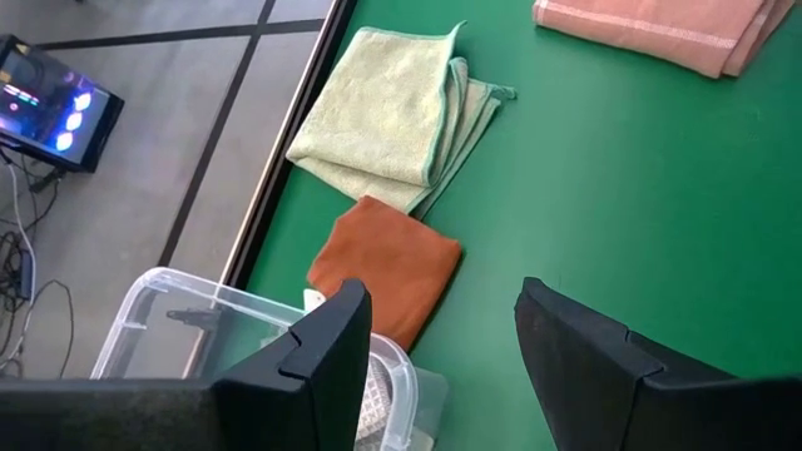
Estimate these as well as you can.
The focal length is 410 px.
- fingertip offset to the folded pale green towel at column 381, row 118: 3.9 cm to the left, 1.7 cm up and 38.4 cm forward
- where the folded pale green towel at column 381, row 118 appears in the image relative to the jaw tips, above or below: above
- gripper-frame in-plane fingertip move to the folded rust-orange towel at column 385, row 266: 3.0 cm to the left and 10.8 cm down
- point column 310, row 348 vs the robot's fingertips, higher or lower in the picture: lower
